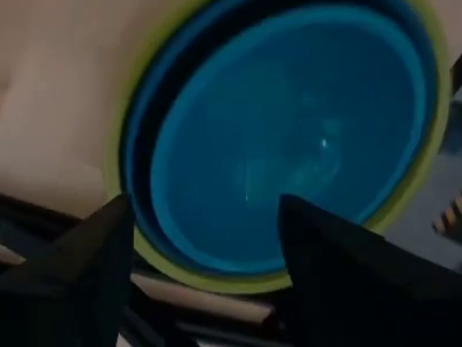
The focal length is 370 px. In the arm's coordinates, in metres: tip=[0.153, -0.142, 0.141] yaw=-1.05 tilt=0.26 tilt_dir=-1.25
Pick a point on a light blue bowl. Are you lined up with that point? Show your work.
Light blue bowl: at (255, 147)
Where the gripper would land: (159, 126)
Offset right in the picture ~ 0.068 m
Offset up in the picture ~ -0.031 m
Picture right, in the arm's axes = (cos(yaw), sin(yaw)) = (cos(-1.05), sin(-1.05)) = (0.498, -0.867)
Picture up, in the arm's axes = (-sin(yaw), cos(yaw)) = (0.867, 0.498)
Move = offset right * picture right + offset up * picture up = 0.068 * (0.498, -0.867) + (-0.031) * (0.867, 0.498) = (0.007, -0.074) m
Goal = tip + move = (0.153, -0.142) + (0.007, -0.074) = (0.160, -0.216) m
Length of the move = sqrt(0.007**2 + (-0.074)**2) = 0.074 m
Lined up (within 0.02 m)? 0.074 >= 0.02, so no
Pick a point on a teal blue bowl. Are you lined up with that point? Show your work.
Teal blue bowl: at (301, 129)
Where the gripper would land: (159, 126)
Offset right in the picture ~ 0.096 m
Offset up in the picture ~ -0.022 m
Picture right, in the arm's axes = (cos(yaw), sin(yaw)) = (cos(-1.05), sin(-1.05)) = (0.498, -0.867)
Picture up, in the arm's axes = (-sin(yaw), cos(yaw)) = (0.867, 0.498)
Move = offset right * picture right + offset up * picture up = 0.096 * (0.498, -0.867) + (-0.022) * (0.867, 0.498) = (0.029, -0.094) m
Goal = tip + move = (0.153, -0.142) + (0.029, -0.094) = (0.182, -0.236) m
Length of the move = sqrt(0.029**2 + (-0.094)**2) = 0.098 m
Lined up (within 0.02 m)? 0.098 >= 0.02, so no
